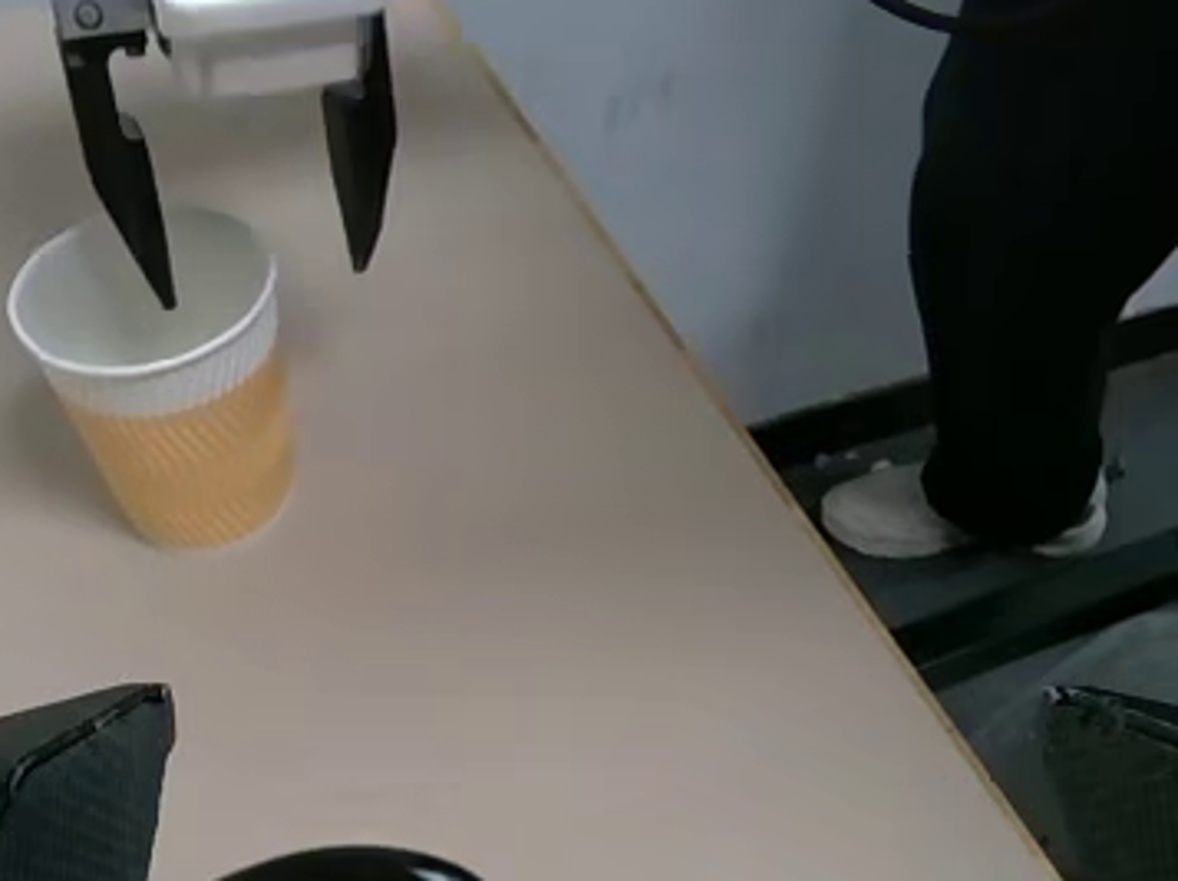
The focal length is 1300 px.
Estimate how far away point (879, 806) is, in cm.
33.1
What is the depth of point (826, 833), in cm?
32.8
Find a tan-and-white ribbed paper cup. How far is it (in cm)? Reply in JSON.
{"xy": [173, 394], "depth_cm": 34.0}
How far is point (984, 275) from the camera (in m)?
0.93
